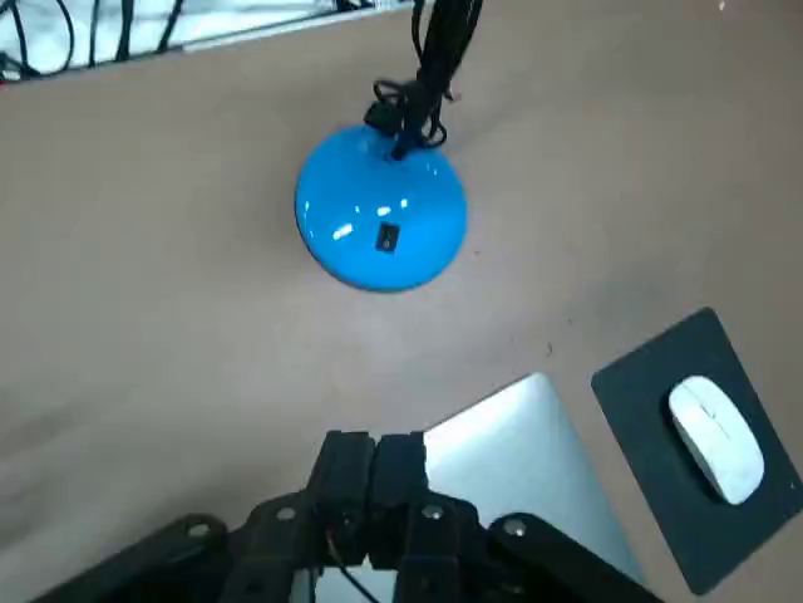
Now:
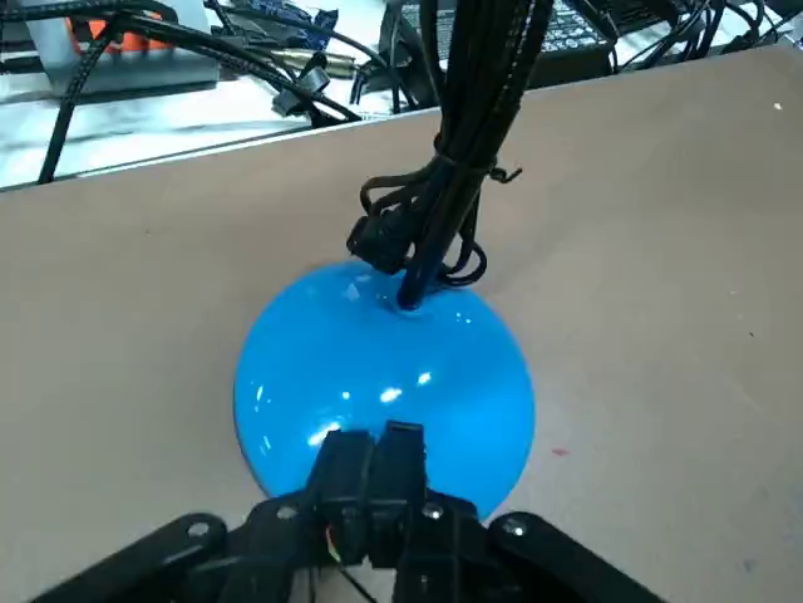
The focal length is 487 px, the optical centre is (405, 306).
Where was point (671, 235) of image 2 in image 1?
[590, 120]
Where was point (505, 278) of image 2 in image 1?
[464, 141]
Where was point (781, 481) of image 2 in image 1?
[606, 284]
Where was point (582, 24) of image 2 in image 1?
out of view
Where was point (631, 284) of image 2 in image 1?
[550, 155]
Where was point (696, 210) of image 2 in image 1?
[617, 101]
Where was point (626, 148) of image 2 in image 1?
[577, 44]
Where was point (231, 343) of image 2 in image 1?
[291, 173]
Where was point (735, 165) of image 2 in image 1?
[663, 64]
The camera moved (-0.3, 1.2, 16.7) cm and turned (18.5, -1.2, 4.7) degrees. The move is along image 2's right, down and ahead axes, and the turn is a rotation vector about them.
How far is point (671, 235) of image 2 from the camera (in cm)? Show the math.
Same point in image 1: (590, 120)
Lens distortion: small
With the camera's turn undone = (590, 120) rotated by (-18.5, 1.2, -4.7) degrees = (580, 271)
Disparity in x = 580 - 671 = -91 px
Pixels from centre = 580 - 405 = 175 px
Depth = (focal length * move right - pixels from centre * move ahead) / disparity = (487 * (-0.3) - 175 * 16.7) / (-91) = (-146.1 - 2922.5) / (-91) = -3068.6 / (-91) = 33.7 cm
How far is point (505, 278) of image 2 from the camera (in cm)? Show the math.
Same point in image 1: (464, 141)
Lens distortion: small
With the camera's turn undone = (464, 141) rotated by (-18.5, 1.2, -4.7) degrees = (464, 299)
Disparity in x = 464 - 505 = -41 px
Pixels from centre = 464 - 405 = 59 px
Depth = (focal length * move right - pixels from centre * move ahead) / disparity = (487 * (-0.3) - 59 * 16.7) / (-41) = (-146.1 - 985.3) / (-41) = -1131.4 / (-41) = 27.6 cm
